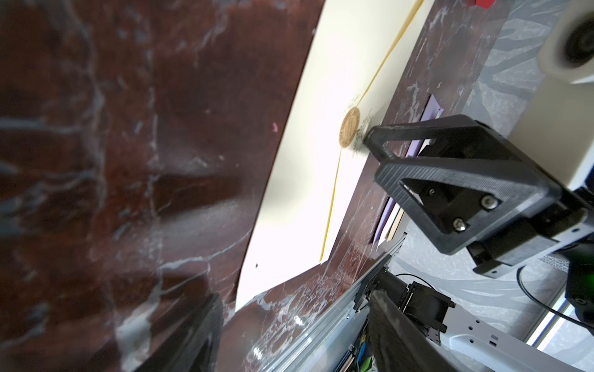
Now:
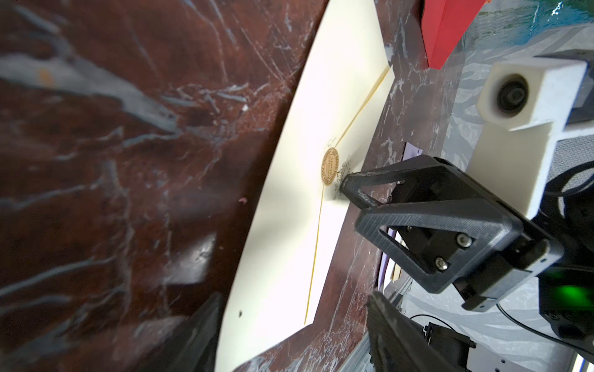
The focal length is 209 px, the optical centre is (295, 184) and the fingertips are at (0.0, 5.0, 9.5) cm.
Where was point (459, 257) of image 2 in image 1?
[480, 219]
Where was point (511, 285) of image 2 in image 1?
[532, 253]
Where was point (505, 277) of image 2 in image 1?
[527, 243]
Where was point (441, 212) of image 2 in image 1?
[470, 169]
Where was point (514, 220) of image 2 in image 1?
[552, 186]
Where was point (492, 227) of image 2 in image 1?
[525, 189]
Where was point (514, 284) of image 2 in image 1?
[535, 252]
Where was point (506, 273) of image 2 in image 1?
[529, 240]
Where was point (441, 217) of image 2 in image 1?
[469, 174]
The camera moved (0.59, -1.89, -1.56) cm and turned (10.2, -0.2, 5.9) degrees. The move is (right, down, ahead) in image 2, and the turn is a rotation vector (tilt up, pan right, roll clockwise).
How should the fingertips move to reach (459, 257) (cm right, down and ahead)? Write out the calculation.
Match in image 1: (480, 219)
Lens distortion: small
Corrected for the turn = (480, 219) rotated by (-10.2, 0.2, -5.9) degrees = (493, 238)
Parallax in x = 493 - 459 = 34 px
Pixels from centre = 493 - 295 = 198 px
Depth = (focal length × move right - pixels from centre × move ahead) / parallax = (209 × 0.59 - 198 × (-1.56)) / 34 = (123.31 - (-308.88)) / 34 = 432.19 / 34 = 12.7 cm
Right of the camera ≈ 10.0 cm
Down from the camera ≈ 4.2 cm
From the fingertips = (right, down, depth) - fingertips = (10.0, 4.2, 12.7) - (0.0, 5.0, 9.5) = (10.0, -0.8, 3.2) cm
If I closed now, would that point be between the fingertips? no
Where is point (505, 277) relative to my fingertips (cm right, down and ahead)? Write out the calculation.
Match in image 1: (527, 243)
Lens distortion: small
Corrected for the turn = (527, 243) rotated by (-10.2, 0.2, -5.9) degrees = (550, 259)
Parallax in x = 550 - 505 = 45 px
Pixels from centre = 550 - 295 = 255 px
Depth = (focal length × move right - pixels from centre × move ahead) / parallax = (209 × 0.59 - 255 × (-1.56)) / 45 = (123.31 - (-397.8)) / 45 = 521.11 / 45 = 11.6 cm
Right of the camera ≈ 11.8 cm
Down from the camera ≈ 4.8 cm
From the fingertips = (right, down, depth) - fingertips = (11.8, 4.8, 11.6) - (0.0, 5.0, 9.5) = (11.8, -0.2, 2.1) cm
If I closed now, would that point be between the fingertips? no
